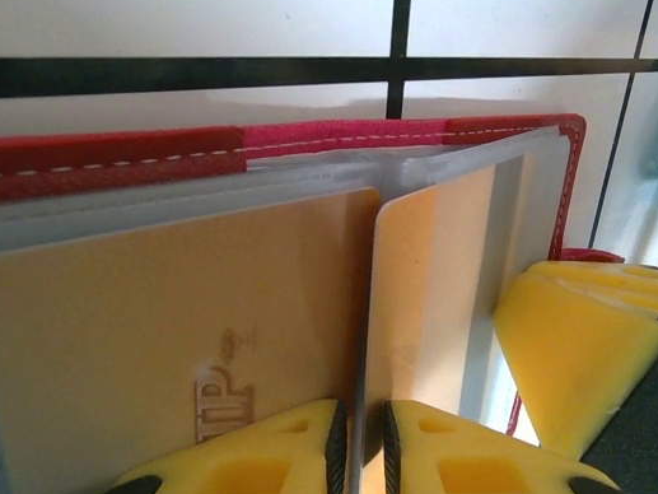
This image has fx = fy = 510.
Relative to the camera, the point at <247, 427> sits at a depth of 78 millimetres.
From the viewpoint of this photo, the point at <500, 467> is 69 millimetres away.
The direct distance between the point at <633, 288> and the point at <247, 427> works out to 87 millimetres.
